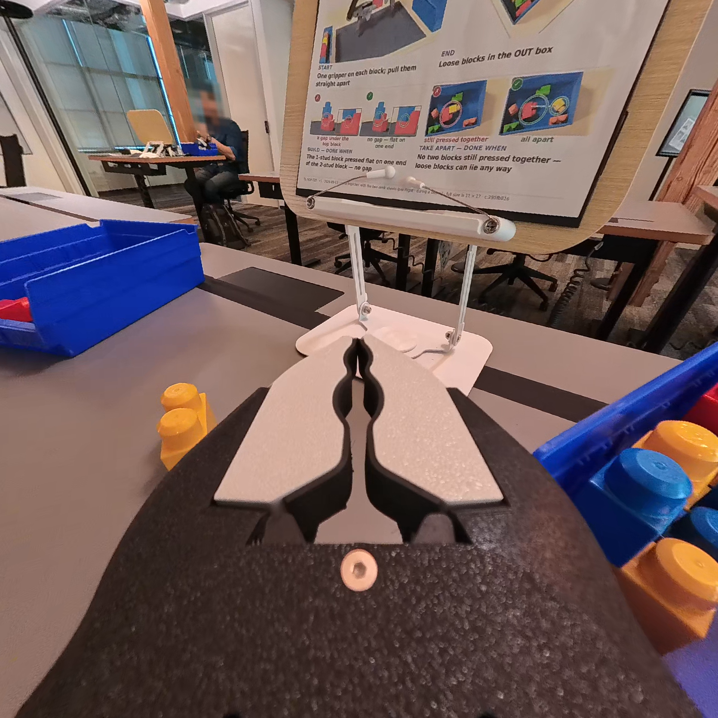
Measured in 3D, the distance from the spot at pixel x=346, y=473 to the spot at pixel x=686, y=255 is 4376mm.
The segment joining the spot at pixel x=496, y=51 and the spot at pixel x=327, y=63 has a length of 167mm.
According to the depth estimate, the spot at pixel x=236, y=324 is 449mm from the camera.
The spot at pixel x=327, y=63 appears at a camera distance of 301mm.
